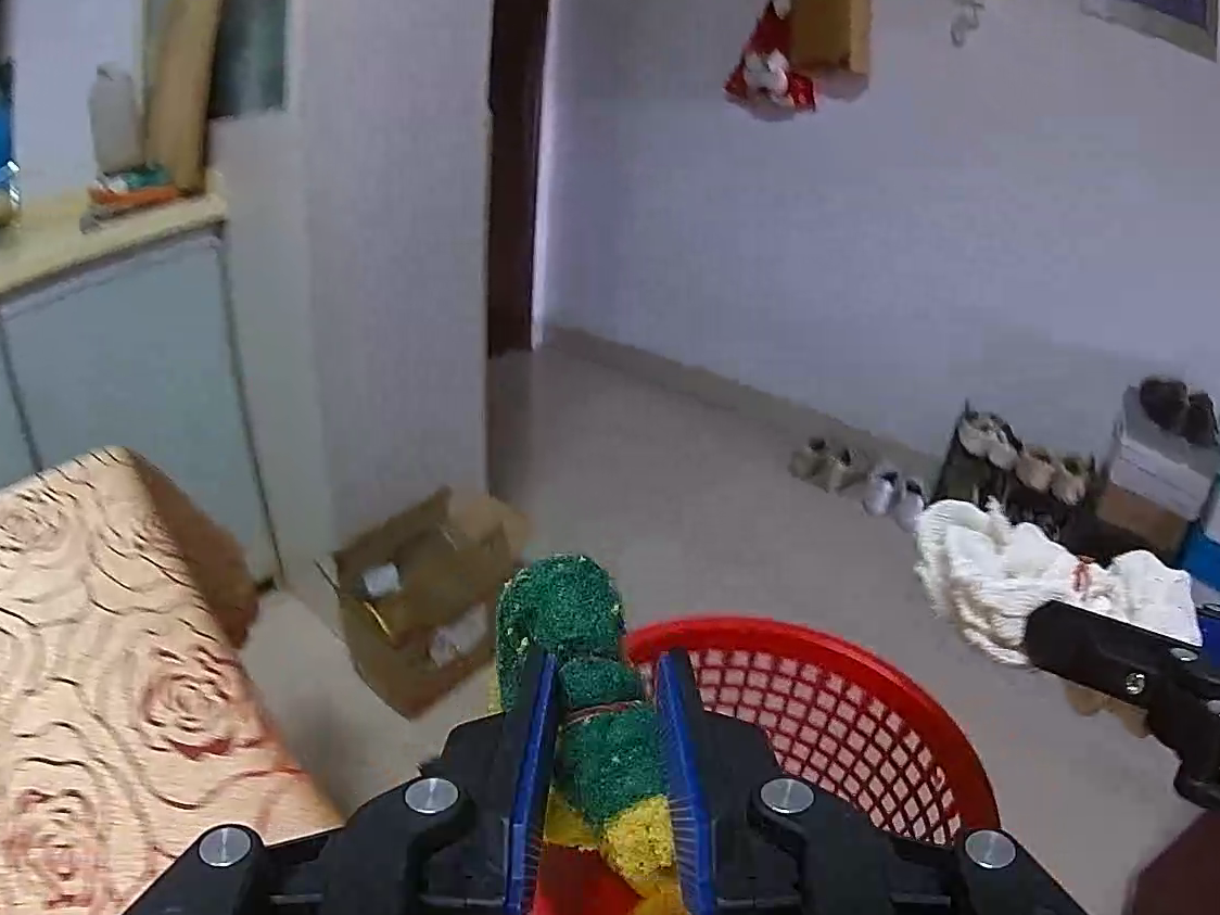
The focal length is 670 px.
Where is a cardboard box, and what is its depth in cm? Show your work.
Pixel: (452, 553)
Edges: (349, 655), (524, 521)
Span in the image = √((524 - 349)² + (655 - 521)²) = 220 px
Real span ≈ 36.7 cm
Distance = focal length × real span / span in the image = 670 × 36.7 / 220 = 111.8 cm
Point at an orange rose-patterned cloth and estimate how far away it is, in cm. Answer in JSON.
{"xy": [78, 753], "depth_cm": 20.1}
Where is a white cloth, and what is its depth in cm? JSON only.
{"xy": [989, 572], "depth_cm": 15.7}
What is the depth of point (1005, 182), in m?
1.292
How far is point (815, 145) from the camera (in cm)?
155.9
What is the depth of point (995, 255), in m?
1.392
